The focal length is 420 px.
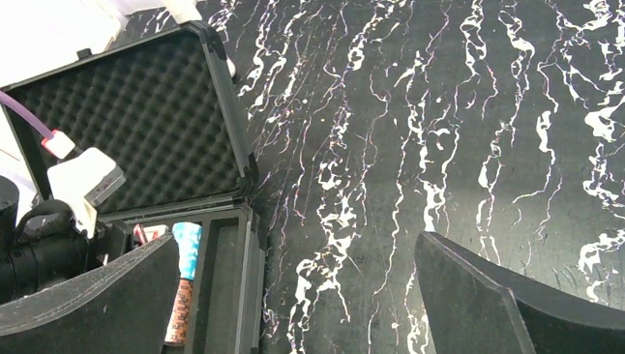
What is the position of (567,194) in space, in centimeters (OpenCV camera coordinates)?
(25.8, 1.8, 42.7)

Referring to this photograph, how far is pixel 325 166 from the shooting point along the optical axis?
55.0 centimetres

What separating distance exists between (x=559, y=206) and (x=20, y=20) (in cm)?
90.4

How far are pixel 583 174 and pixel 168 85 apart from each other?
1.538 ft

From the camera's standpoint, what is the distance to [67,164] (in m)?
0.373

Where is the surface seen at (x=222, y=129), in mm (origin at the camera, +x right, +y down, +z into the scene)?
(-110, -58, 506)

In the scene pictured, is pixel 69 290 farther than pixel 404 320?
No

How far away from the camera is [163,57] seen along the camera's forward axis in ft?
1.590

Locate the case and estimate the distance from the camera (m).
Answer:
(212,115), 0.506 m

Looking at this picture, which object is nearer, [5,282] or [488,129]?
[5,282]

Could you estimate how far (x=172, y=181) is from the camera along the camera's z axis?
1.805 feet

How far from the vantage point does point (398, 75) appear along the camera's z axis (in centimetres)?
57.6

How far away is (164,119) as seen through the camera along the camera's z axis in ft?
1.726

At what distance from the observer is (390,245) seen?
469mm

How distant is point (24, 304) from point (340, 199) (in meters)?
0.446

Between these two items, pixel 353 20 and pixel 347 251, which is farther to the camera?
pixel 353 20

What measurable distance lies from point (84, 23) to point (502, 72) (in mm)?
820

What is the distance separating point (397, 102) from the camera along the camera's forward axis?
555 mm
